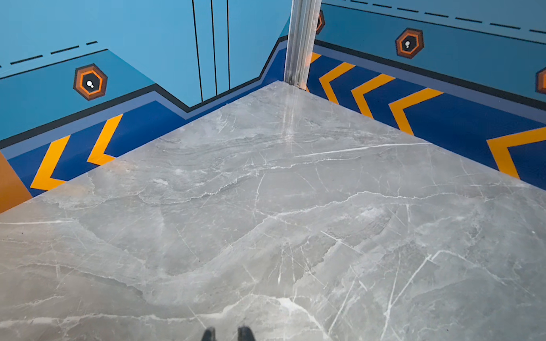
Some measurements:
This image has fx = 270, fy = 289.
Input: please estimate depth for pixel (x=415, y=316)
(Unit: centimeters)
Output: 27.5 centimeters
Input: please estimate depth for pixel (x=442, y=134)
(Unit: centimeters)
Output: 56.1 centimeters
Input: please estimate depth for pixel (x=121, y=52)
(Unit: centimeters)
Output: 36.5 centimeters
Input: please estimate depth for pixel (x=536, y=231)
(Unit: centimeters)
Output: 37.6 centimeters
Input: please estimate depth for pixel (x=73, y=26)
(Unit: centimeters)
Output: 30.8 centimeters
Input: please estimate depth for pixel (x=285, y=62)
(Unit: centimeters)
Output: 67.7 centimeters
